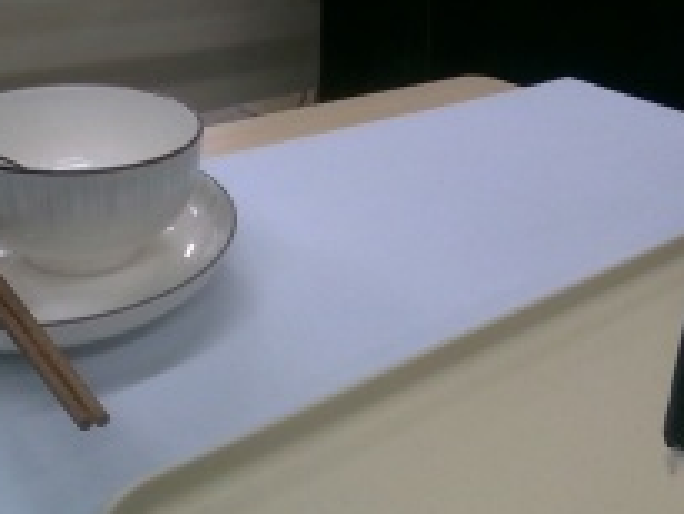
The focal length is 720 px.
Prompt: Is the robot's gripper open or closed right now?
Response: Can't tell; too little is visible

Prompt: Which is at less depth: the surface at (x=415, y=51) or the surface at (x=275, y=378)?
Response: The surface at (x=275, y=378).

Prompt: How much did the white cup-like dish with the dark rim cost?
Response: I can't tell its price from the photo.

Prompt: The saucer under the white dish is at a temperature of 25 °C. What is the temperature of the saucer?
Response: The saucer is at 25 °C.

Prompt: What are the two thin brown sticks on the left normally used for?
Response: Picking up food

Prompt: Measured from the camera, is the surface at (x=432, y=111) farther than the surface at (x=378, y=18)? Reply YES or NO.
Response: NO.

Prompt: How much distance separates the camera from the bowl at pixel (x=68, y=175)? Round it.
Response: 26 cm.

